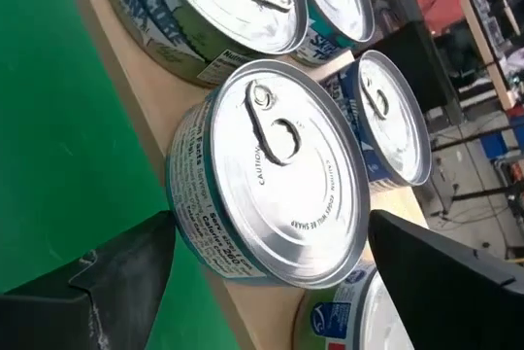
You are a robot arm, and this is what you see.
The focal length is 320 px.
Zoomed in at the top of this image and scrolling down, which of the silver-lidded can at x=267, y=180 or the blue-labelled can at x=341, y=27 comes into view first? Answer: the blue-labelled can
For the blue-labelled can at x=341, y=27 to come late in a sideways sweep across the picture, which side should the sweep start on, right or left? Answer: left
